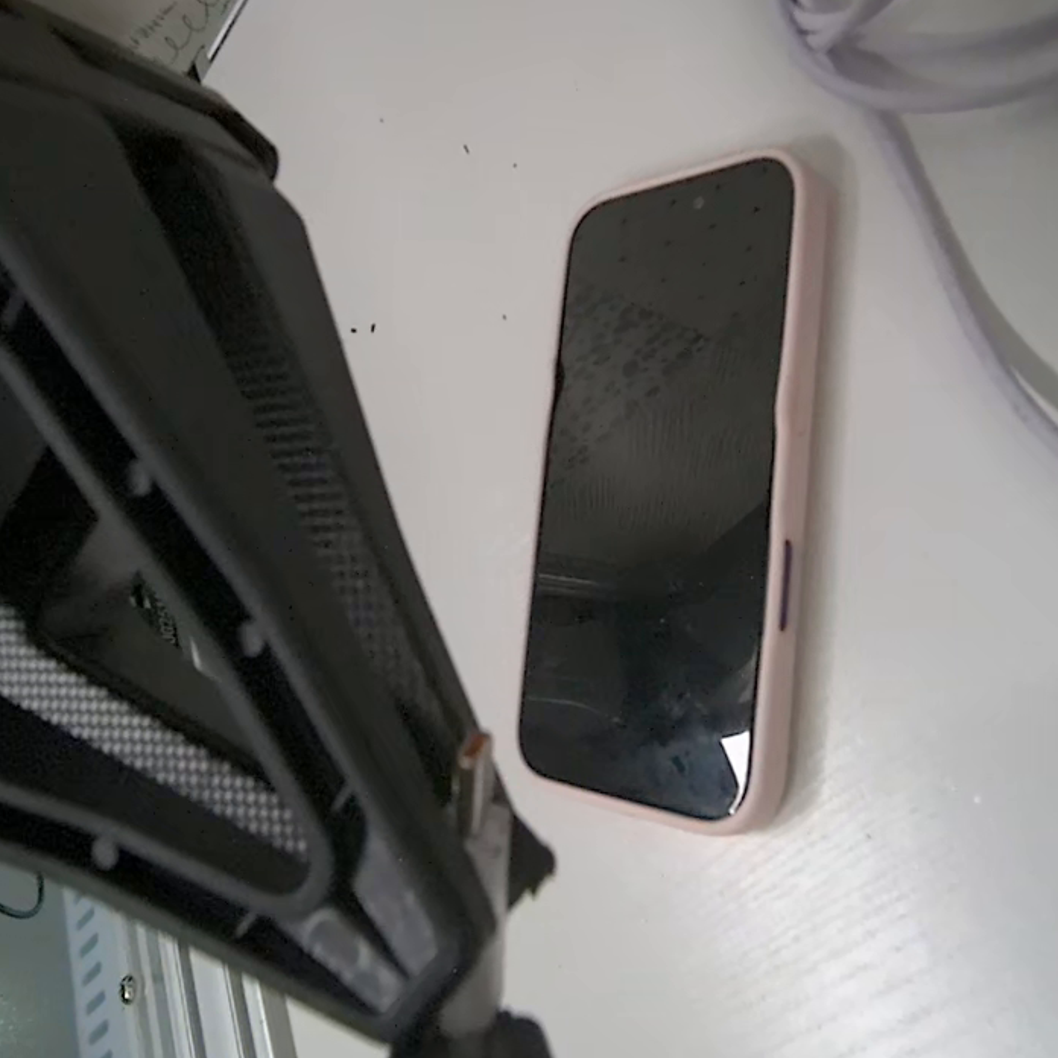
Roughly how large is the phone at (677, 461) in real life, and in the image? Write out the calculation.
Physical size ≈ 15.5 cm
Edge pixels: (645, 814), (704, 168)
Size in pixels = √((704 - 645)² + (814 - 168)²) = 649 px
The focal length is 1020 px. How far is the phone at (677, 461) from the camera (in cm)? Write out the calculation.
Distance from the camera = focal length · physical size / size in pixels = 1020 · 15.5 / 649 = 24.4 cm
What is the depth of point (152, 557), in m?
0.090
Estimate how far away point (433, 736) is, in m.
0.097
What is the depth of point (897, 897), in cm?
20.8
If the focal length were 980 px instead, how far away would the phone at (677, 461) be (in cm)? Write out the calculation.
Distance from the camera = focal length · physical size / size in pixels = 980 · 15.5 / 649 = 23.4 cm
